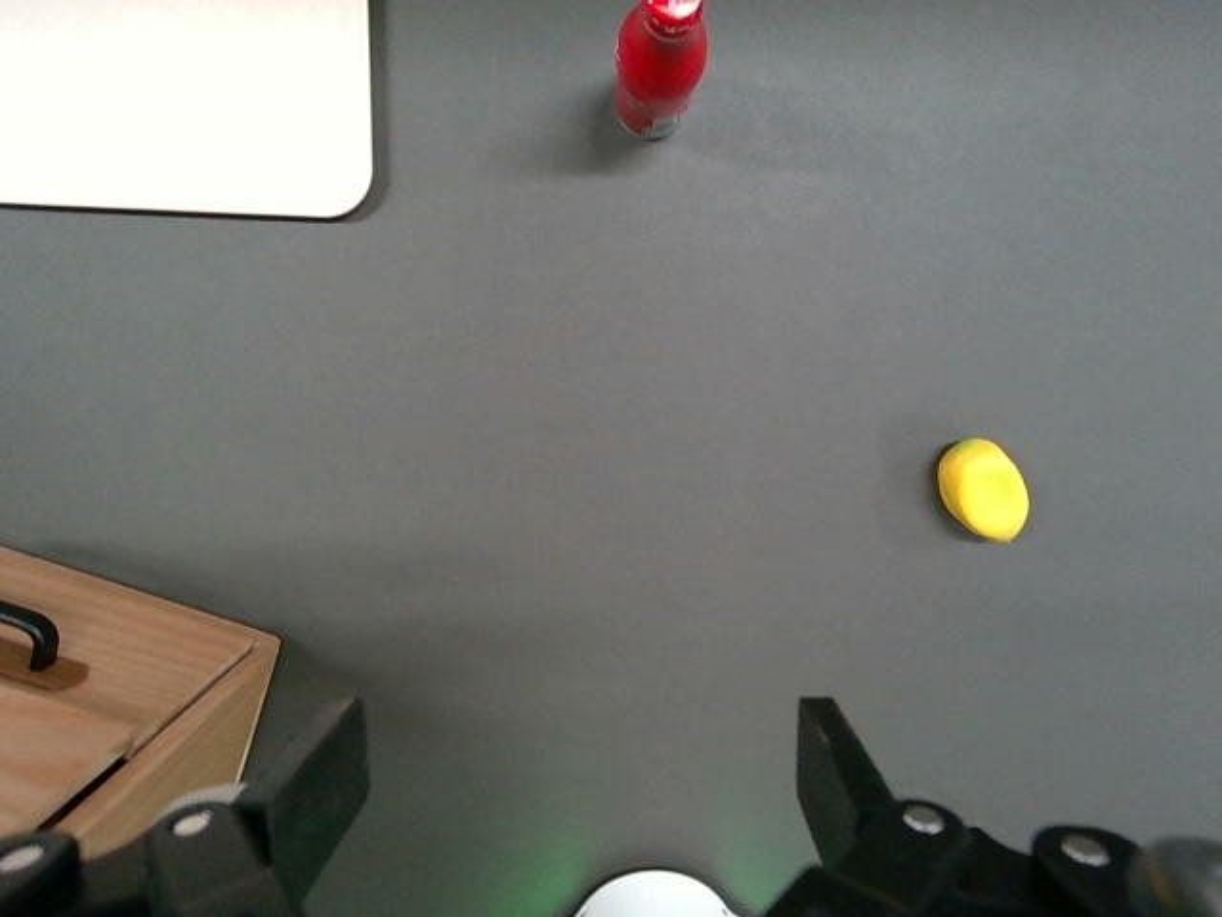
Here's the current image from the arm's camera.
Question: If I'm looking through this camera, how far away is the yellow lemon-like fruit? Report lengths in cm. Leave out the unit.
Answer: 54.4

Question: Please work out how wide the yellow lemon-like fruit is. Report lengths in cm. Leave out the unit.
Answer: 7.7

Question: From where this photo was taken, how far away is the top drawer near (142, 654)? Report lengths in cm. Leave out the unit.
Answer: 50.3

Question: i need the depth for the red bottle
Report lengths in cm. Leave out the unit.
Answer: 36.6

